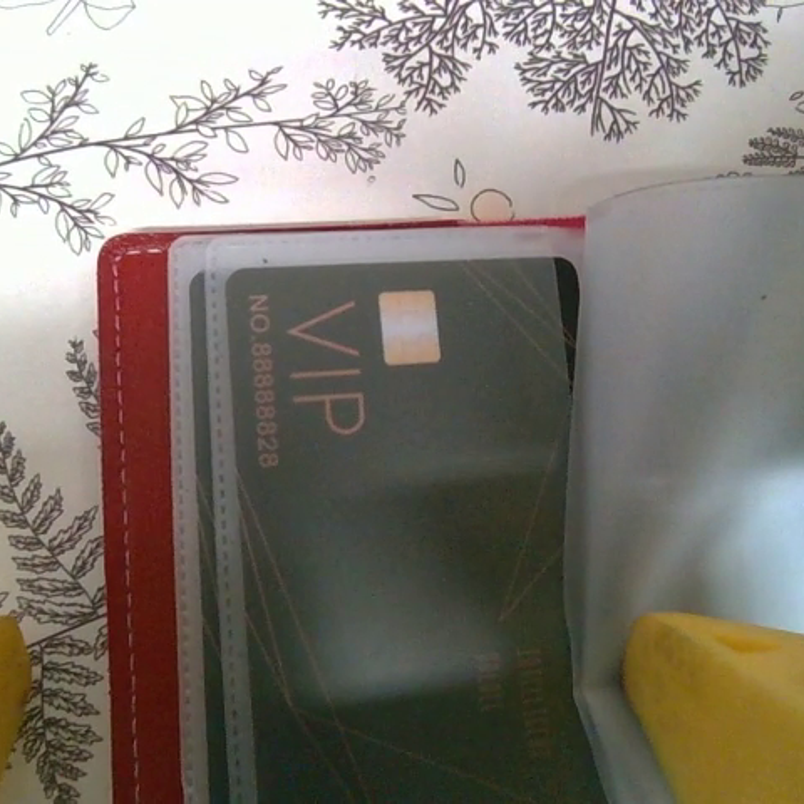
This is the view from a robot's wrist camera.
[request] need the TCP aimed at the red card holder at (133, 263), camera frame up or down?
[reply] up
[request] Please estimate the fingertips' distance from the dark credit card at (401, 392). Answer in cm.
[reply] 3.7 cm
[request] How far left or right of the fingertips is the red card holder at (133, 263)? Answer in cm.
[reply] 3.3 cm left
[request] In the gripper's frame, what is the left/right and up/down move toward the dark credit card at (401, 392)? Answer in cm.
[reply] 0.7 cm right, 3.2 cm up
